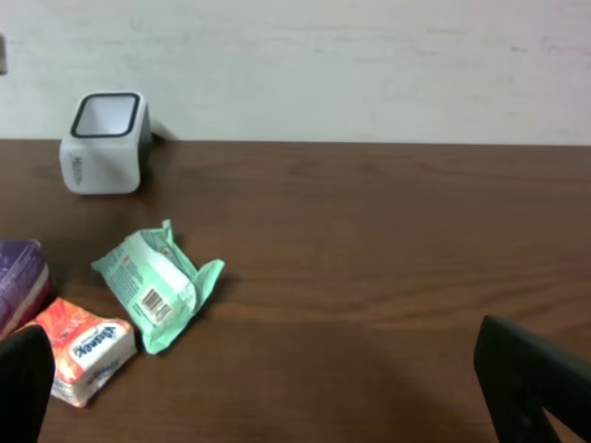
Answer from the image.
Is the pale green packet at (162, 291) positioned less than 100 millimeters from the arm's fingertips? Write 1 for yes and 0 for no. 0
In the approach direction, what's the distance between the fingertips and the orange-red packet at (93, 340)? 132 millimeters
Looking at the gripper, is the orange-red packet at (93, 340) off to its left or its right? left
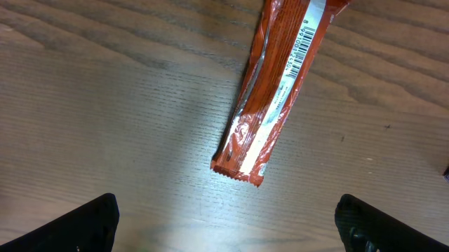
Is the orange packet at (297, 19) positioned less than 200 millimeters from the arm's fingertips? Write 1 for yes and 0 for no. 1
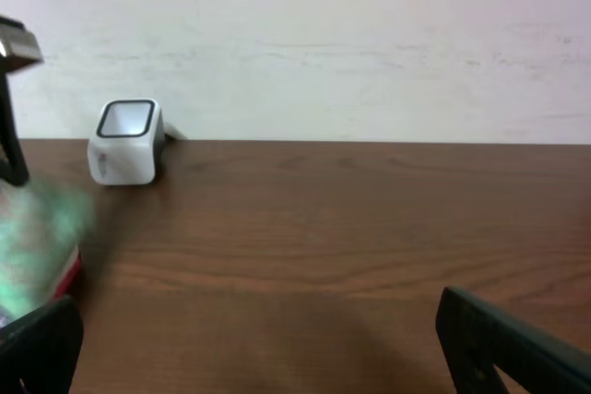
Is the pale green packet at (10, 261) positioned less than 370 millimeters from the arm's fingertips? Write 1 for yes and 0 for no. 1
